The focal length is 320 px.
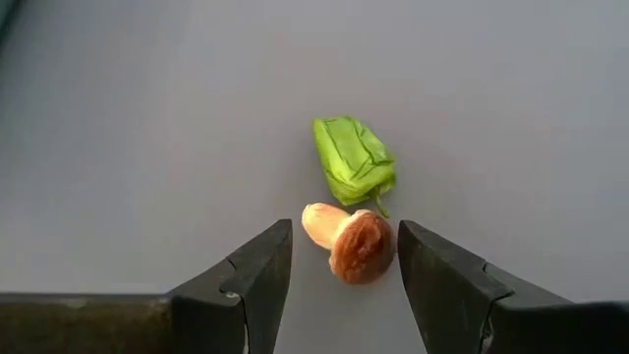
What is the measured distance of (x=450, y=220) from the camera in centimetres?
12.9

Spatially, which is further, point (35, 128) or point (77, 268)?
point (35, 128)

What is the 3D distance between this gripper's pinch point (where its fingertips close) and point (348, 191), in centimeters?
1.6

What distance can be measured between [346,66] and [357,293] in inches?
4.05

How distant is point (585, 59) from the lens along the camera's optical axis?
0.460 ft

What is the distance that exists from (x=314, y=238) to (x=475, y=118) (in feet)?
0.29

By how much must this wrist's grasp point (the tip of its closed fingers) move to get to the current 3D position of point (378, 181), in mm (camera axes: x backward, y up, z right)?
(-3, 19, 12)

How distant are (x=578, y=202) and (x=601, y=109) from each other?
4.3cm

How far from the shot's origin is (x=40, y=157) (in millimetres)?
159

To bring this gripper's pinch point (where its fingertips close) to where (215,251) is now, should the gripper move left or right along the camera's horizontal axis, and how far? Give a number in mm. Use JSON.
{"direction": "left", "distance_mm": 54}

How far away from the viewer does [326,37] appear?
15.8cm

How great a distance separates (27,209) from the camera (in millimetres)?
152

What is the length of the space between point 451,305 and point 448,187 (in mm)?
71

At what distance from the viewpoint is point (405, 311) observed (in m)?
0.12

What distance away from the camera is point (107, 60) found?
6.67 inches

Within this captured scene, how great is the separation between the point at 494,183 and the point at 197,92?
0.470 feet

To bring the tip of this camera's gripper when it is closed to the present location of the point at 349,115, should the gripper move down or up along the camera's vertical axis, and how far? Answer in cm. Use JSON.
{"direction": "up", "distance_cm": 4.9}

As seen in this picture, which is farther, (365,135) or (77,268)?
(77,268)

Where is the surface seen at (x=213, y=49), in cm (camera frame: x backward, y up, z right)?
(-16.4, 6.7, -5.4)

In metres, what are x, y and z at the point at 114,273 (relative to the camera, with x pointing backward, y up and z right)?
(-0.140, -0.042, -0.090)

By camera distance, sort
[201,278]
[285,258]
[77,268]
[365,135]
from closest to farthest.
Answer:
[201,278] < [285,258] < [365,135] < [77,268]

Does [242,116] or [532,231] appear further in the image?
[242,116]

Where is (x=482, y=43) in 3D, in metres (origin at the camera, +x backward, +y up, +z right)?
(-0.148, 0.064, 0.077)

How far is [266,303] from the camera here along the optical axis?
2.92 inches

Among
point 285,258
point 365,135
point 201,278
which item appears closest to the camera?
point 201,278

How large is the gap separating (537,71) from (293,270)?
0.14 m

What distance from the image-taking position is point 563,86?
0.14 metres
